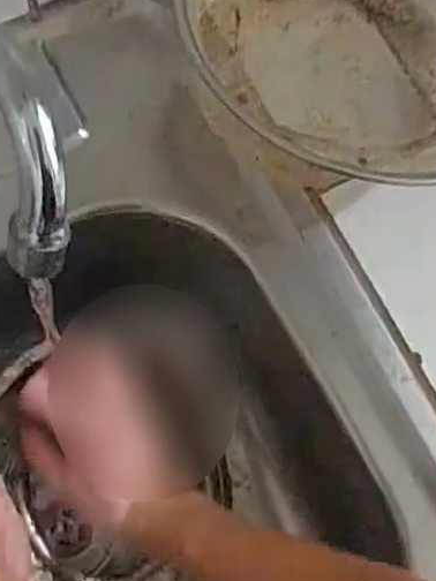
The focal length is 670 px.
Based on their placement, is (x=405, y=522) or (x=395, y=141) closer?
(x=405, y=522)

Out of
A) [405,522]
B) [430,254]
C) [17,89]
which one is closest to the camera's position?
[17,89]

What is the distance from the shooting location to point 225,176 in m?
0.455

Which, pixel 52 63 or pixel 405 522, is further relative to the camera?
pixel 52 63

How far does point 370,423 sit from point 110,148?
0.246 metres

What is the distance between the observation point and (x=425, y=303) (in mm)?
443

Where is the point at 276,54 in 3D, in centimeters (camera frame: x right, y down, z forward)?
(3.7, -15.1, 47.5)

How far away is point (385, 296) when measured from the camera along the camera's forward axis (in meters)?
0.439

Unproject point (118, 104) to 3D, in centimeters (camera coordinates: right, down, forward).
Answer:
(-6.7, -11.9, 46.4)

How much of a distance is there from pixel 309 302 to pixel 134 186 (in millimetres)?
139

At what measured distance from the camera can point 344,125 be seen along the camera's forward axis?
0.466 meters

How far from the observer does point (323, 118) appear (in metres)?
0.470

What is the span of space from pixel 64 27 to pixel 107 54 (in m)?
0.034

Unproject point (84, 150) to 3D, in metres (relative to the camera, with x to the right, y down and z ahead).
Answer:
(-0.088, -0.089, 0.456)

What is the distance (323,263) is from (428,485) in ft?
0.506

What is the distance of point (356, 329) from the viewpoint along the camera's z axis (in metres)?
0.432

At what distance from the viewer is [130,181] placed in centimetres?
46.0

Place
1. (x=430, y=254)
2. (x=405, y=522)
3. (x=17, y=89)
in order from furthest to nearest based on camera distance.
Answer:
(x=430, y=254) → (x=405, y=522) → (x=17, y=89)

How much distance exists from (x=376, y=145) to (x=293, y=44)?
9.1 centimetres

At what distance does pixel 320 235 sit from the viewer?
0.445 metres

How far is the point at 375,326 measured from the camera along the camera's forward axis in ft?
1.410

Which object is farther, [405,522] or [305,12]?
[305,12]

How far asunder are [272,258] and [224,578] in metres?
0.205
